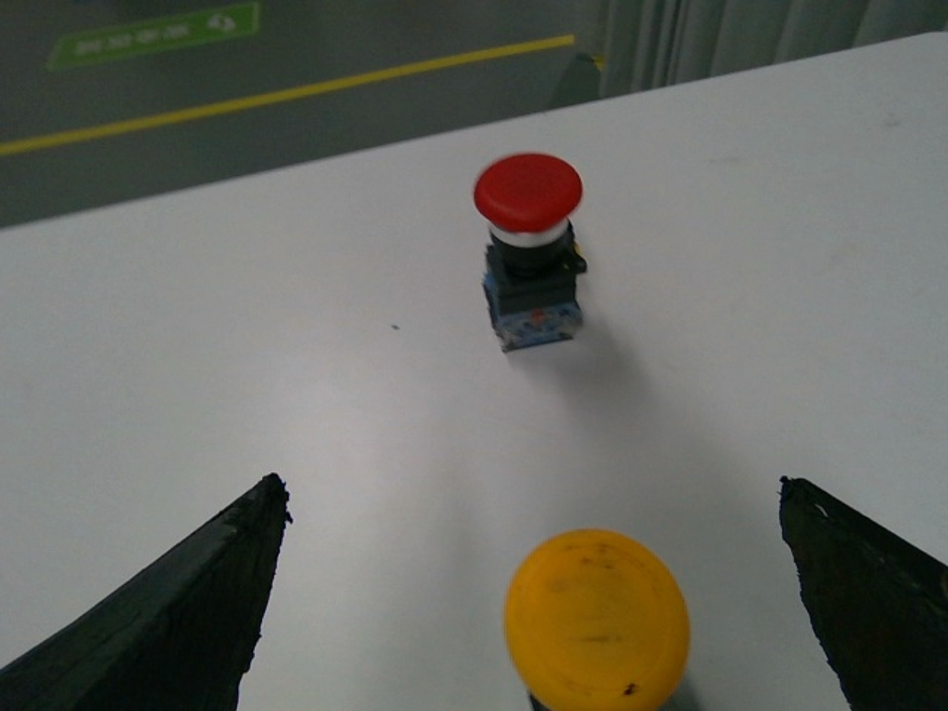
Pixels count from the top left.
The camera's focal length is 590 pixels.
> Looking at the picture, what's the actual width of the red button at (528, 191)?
Roughly 3.6 cm
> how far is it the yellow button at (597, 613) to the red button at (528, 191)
Roughly 13.5 cm
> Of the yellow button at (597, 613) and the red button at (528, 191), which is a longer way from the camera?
The red button
